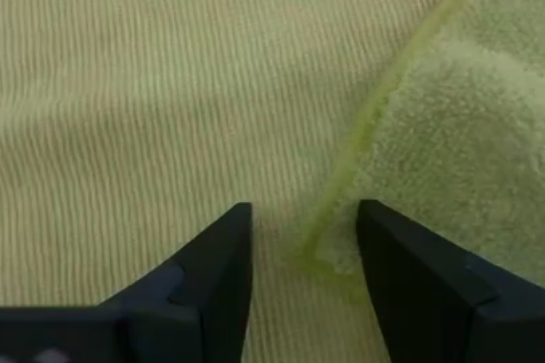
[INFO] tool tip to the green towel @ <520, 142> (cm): 5.7
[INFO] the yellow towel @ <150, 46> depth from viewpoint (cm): 12.4
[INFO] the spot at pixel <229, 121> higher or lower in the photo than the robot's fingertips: higher
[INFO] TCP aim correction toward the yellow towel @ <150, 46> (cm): left: 4.3; up: 4.0
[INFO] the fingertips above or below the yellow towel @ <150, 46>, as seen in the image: below
